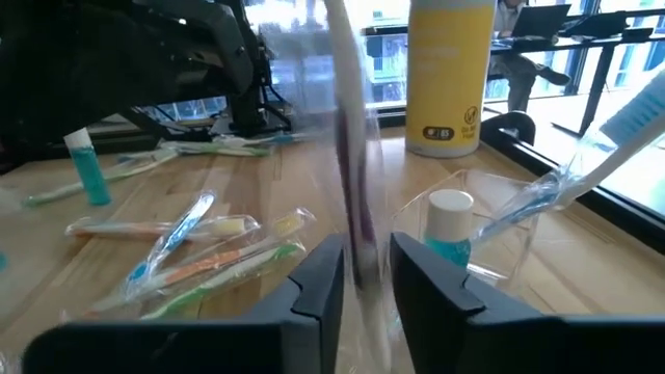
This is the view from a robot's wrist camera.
Query: Tap the small blue bottle at (81, 140) on its side farthest from the white cap at (449, 228). Does it scoot left or right as the camera sees it?
Result: Right.
Query: If this photo were mirrored top-to-bottom, would the small blue bottle at (81, 140) appear on the left or right of the white cap at (449, 228)?
Result: Left.
Query: Suppose a sound pulse were emitted from the camera. Which would it hit sooner, the small blue bottle at (81, 140) or the white cap at (449, 228)?
Result: The white cap.
